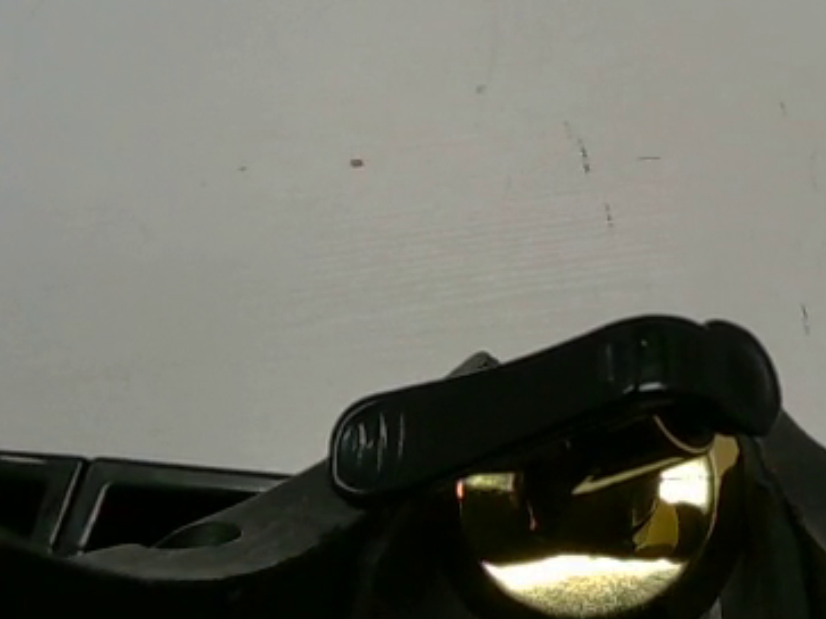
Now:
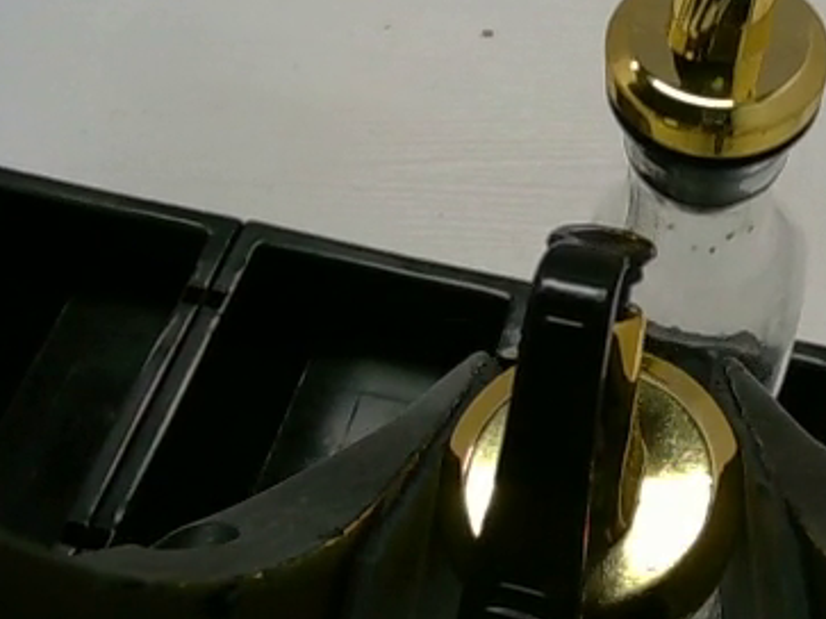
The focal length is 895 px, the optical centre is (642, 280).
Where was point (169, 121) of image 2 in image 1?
[0, 313]
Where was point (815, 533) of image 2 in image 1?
on the gripper
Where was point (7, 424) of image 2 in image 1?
out of view
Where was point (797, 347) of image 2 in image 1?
hidden
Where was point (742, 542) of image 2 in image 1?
on the gripper
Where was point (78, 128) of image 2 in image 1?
out of view
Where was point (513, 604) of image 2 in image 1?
moved
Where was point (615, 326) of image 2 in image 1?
moved
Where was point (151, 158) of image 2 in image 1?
out of view
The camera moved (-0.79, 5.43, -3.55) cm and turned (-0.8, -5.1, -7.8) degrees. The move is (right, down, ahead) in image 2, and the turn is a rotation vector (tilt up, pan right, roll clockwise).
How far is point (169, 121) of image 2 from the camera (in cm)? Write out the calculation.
Match in image 1: (0, 313)
Lens distortion: too large to triangulate
Depth ≈ 45.8 cm
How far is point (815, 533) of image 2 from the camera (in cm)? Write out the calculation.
Match in image 1: it moves with the camera, so can't triangulate
Depth ≈ 7.7 cm
